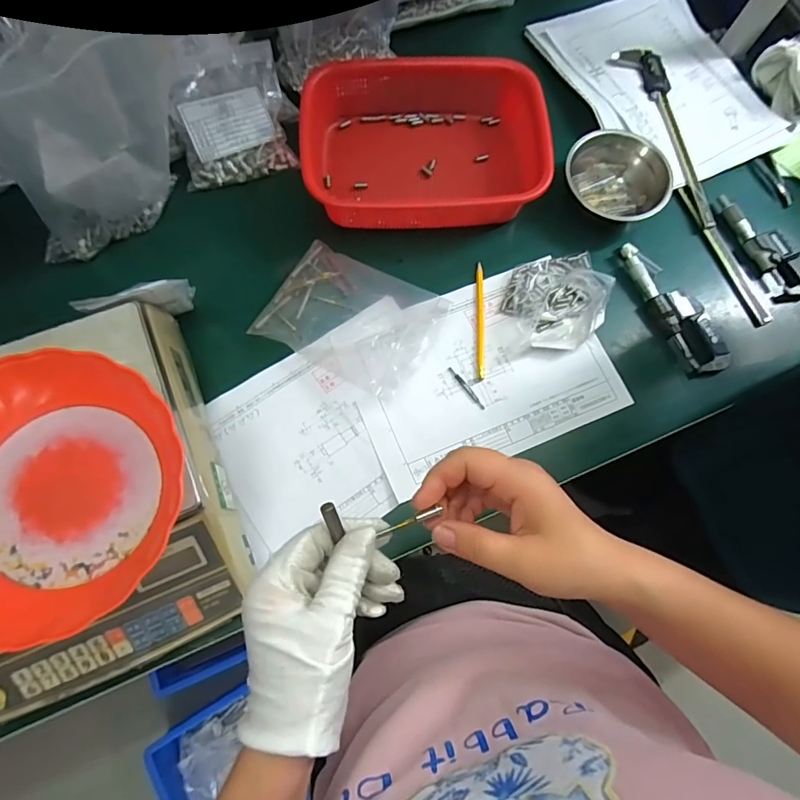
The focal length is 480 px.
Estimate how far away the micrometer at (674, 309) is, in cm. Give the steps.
Edges: (625, 243), (718, 372)
Physical size parallel to the image plane ≈ 19.5 cm
Apparent size = sqrt((718 - 625)^2 + (372 - 243)^2) = 159 px
Depth = focal length * physical size / apparent size = 480 * 19.5 / 159 = 58.9 cm
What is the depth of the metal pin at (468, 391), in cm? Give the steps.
Edges: (449, 367), (484, 409)
Physical size parallel to the image plane ≈ 6.4 cm
Apparent size = sqrt((484 - 449)^2 + (409 - 367)^2) = 55 px
Depth = focal length * physical size / apparent size = 480 * 6.4 / 55 = 55.9 cm
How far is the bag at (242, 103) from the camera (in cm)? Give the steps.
Edges: (220, 34), (220, 187)
Physical size parallel to the image plane ≈ 19.4 cm
Apparent size = 187 - 34 = 153 px
Depth = focal length * physical size / apparent size = 480 * 19.4 / 153 = 60.9 cm
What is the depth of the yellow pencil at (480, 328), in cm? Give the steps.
Edges: (480, 261), (480, 380)
Physical size parallel to the image plane ≈ 14.4 cm
Apparent size = 380 - 261 = 119 px
Depth = focal length * physical size / apparent size = 480 * 14.4 / 119 = 58.1 cm
